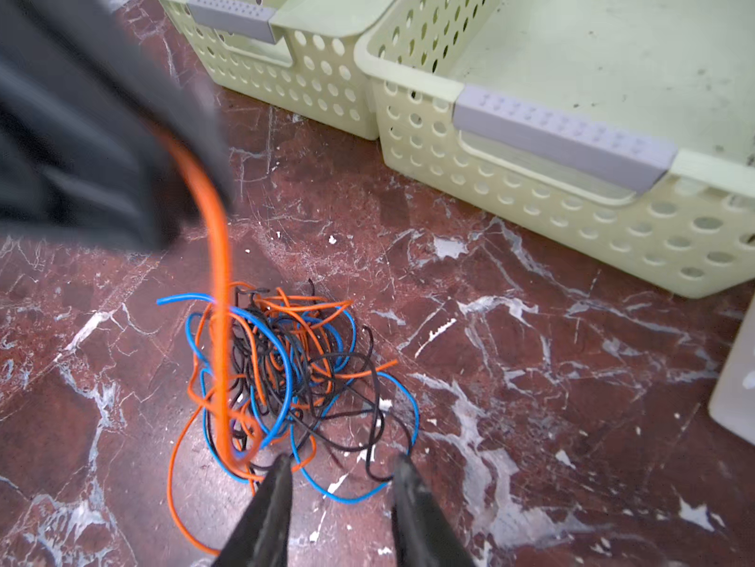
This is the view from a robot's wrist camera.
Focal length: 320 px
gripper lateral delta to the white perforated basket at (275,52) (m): left by 0.05
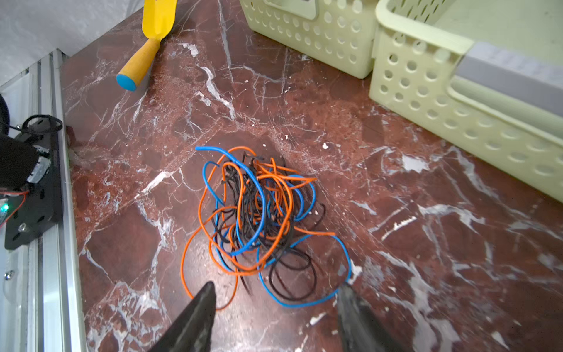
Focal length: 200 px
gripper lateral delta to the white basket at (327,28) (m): right by 0.05
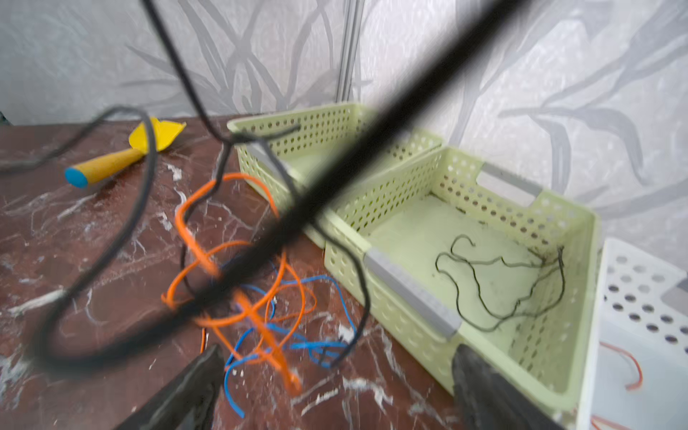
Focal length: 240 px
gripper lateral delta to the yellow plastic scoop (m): left by 0.31
